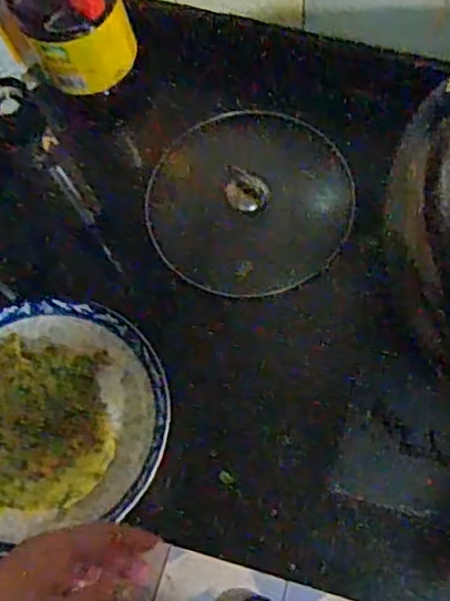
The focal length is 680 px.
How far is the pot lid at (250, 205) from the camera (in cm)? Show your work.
Opposite edges: (143, 205), (356, 205)
Real size ≈ 24.1 cm
Apparent size = 356 - 143 = 213 px
Depth = focal length * real size / apparent size = 680 * 24.1 / 213 = 76.9 cm
